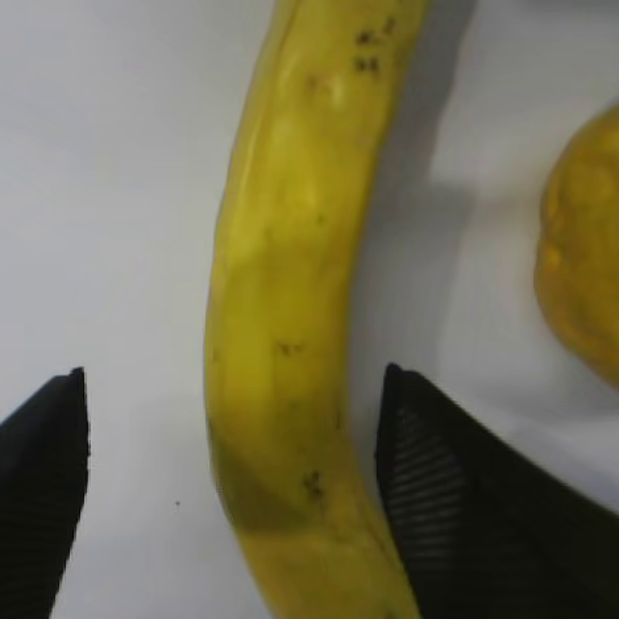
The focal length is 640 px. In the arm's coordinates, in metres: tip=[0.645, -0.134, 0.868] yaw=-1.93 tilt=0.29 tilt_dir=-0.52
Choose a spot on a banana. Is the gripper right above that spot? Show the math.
Banana: pixel (315, 539)
Going straight down, the gripper lands at: (225, 386)
Error right in the picture ≈ 0.019 m
Error up in the picture ≈ -0.034 m
Picture right, in the arm's axes = (cos(yaw), sin(yaw)) = (cos(-1.93), sin(-1.93)) = (-0.352, -0.936)
Picture up, in the arm's axes = (-sin(yaw), cos(yaw)) = (0.936, -0.352)
Move = error right × picture right + error up × picture up = 0.019 × (-0.352, -0.936) + (-0.034) × (0.936, -0.352) = (-0.039, -0.006) m
New position = tip + move = (0.645, -0.134) + (-0.039, -0.006) = (0.606, -0.140) m
Length of the move = √((-0.039)² + (-0.006)²) = 0.039 m
Lined up (within 0.02 m)? 0.039 ≥ 0.02, so no
